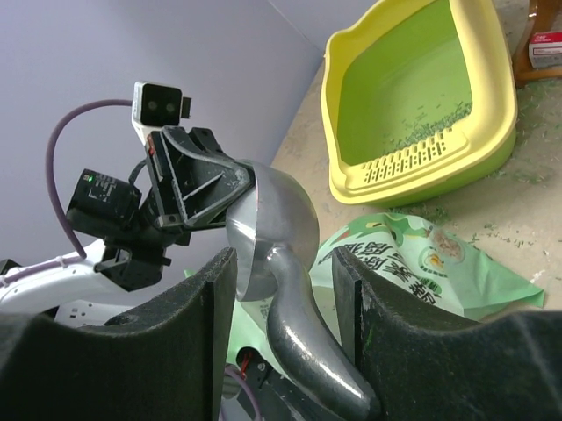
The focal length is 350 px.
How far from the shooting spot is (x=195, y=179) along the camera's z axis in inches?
12.28

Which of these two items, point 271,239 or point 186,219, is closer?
point 271,239

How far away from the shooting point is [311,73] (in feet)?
3.33

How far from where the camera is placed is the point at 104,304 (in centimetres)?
54.9

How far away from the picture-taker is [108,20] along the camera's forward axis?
0.72m

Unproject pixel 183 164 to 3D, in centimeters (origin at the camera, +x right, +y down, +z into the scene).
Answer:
(-9.5, -4.7, 31.7)

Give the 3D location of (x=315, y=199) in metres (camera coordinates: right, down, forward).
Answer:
(0.060, -0.033, 0.726)

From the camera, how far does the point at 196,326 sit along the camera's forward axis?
0.08 m

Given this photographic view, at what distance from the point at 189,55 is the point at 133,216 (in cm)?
59.8

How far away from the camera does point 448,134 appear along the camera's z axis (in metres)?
0.43

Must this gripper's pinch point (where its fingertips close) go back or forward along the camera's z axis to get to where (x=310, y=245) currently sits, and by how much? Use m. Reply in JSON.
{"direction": "forward", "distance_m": 0.083}

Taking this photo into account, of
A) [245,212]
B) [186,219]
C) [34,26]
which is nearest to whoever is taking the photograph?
[245,212]

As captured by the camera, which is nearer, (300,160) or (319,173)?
(319,173)

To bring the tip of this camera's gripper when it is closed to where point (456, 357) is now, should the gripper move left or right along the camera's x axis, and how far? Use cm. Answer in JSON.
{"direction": "right", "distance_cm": 2.5}

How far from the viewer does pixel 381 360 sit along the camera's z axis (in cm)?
7.4

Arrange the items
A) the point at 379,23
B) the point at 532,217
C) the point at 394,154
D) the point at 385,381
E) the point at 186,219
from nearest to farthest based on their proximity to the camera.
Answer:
the point at 385,381, the point at 186,219, the point at 532,217, the point at 394,154, the point at 379,23

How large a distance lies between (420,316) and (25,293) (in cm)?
52.1

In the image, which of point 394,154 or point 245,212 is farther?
point 394,154

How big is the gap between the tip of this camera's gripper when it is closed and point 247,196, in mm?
122

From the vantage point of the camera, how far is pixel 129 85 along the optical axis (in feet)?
2.49

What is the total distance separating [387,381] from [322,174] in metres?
0.69

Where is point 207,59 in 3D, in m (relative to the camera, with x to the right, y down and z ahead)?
(-0.195, -0.385, 0.846)

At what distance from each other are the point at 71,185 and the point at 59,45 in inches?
11.08

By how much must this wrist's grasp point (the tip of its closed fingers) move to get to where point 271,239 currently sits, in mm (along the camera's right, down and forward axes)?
(-8, -1, 69)

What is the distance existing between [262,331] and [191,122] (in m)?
0.66

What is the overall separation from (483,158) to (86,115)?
29.29 inches

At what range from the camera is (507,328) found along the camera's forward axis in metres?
0.04
